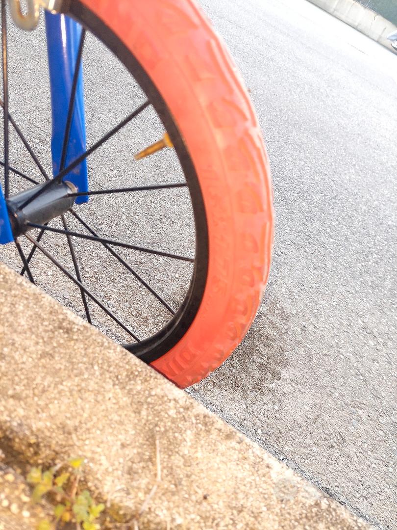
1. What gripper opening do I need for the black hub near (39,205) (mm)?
29 mm.
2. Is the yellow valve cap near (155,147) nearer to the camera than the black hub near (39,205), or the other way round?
The yellow valve cap.
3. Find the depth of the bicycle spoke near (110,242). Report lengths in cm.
53 cm.
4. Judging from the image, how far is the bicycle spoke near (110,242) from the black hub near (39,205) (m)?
0.06 m.
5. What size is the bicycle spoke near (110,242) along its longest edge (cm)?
13 cm.
